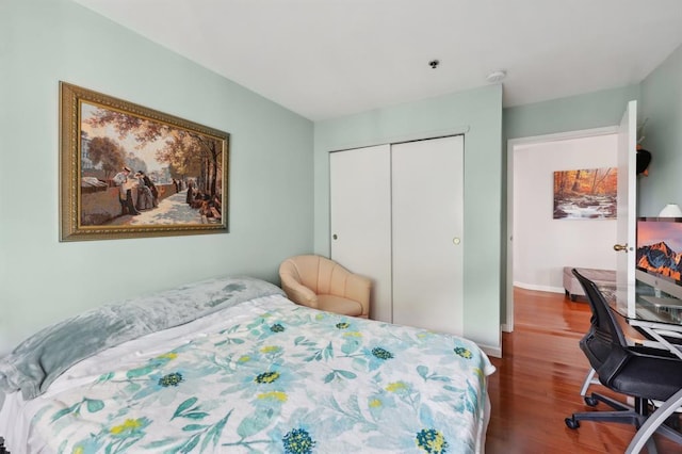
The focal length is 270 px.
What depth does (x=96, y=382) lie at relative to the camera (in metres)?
1.11

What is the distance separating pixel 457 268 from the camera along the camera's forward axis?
2676mm

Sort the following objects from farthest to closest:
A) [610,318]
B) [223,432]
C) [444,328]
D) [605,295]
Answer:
1. [444,328]
2. [605,295]
3. [610,318]
4. [223,432]

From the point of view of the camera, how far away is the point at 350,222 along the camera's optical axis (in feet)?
10.6

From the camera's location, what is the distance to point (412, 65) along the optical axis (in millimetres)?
2176

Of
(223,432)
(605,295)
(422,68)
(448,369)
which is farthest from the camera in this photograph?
(422,68)

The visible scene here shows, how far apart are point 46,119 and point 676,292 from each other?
146 inches

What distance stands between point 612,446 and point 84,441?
2.45 m

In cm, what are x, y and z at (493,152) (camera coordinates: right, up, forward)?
(138, 67, 248)

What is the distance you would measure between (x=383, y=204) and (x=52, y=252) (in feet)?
8.45

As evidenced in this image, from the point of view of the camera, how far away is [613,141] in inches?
168

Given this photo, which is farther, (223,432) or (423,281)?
(423,281)

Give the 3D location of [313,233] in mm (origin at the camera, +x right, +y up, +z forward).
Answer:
(-339, -86, 3420)

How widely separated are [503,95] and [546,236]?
3.26 m

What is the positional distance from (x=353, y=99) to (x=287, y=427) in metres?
2.74

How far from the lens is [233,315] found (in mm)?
1812

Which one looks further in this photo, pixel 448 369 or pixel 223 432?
pixel 448 369

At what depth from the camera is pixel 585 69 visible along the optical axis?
2.25m

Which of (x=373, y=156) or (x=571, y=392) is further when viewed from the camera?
(x=373, y=156)

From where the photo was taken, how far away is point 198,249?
2.12 meters

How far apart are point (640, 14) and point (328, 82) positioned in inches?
81.0

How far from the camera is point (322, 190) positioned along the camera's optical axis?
3373 millimetres

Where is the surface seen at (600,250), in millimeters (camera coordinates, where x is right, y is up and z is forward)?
(4185, -387, 4426)
